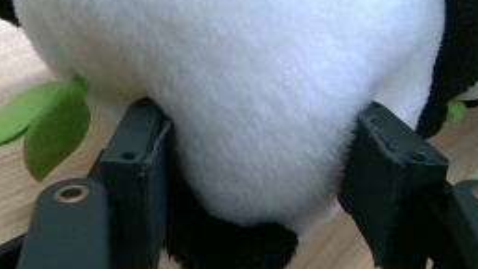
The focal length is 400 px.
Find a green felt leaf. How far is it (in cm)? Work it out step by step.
Position in the image: (56, 132)
Opposite edges: (28, 167), (83, 98)
Span in pixels = √((83 − 28)² + (167 − 98)²) = 88 px
Physical span ≈ 2.4 cm
Distance = focal length × physical span ÷ span in pixels = 400 × 2.4 ÷ 88 = 10.9 cm
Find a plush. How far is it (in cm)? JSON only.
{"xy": [264, 12], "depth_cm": 9.0}
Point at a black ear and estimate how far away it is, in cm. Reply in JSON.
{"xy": [234, 256], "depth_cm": 10.1}
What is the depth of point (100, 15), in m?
0.096
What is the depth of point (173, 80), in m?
0.095
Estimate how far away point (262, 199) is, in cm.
10.1
